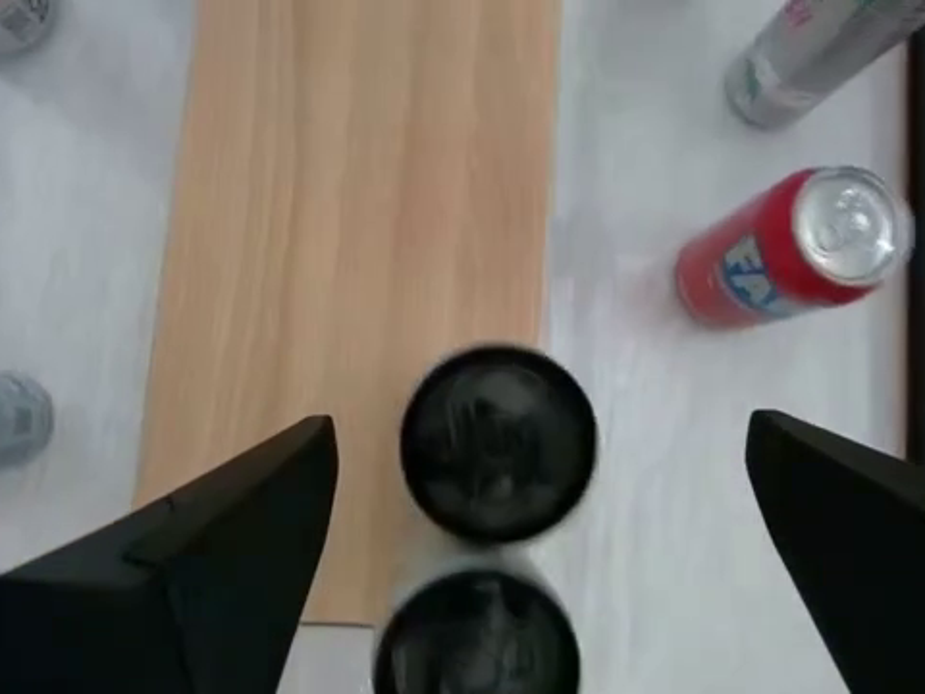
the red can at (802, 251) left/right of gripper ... right
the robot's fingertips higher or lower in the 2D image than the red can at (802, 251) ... lower
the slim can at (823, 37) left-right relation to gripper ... right
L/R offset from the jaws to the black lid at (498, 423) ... 7 millimetres to the left
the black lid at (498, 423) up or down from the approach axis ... down
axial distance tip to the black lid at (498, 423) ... 56 millimetres
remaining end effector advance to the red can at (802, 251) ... 173 millimetres
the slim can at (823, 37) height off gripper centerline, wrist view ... 92 millimetres up
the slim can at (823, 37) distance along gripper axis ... 262 millimetres
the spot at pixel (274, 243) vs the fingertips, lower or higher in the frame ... higher
